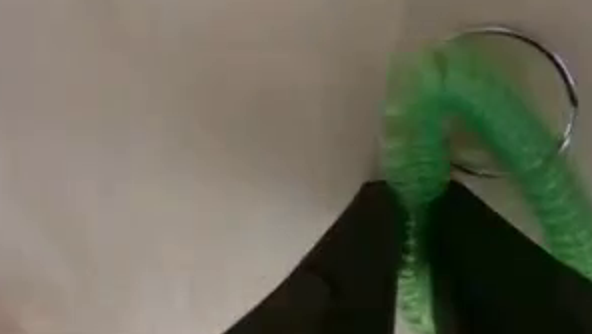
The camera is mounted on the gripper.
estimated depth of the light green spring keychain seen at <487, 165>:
3.8 inches
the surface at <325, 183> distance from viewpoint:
4.3 inches
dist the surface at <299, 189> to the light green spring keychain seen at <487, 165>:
1.2 inches
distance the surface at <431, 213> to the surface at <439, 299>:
0.5 inches
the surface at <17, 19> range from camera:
4.1 inches
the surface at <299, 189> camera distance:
4.3 inches
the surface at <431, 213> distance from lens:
3.6 inches
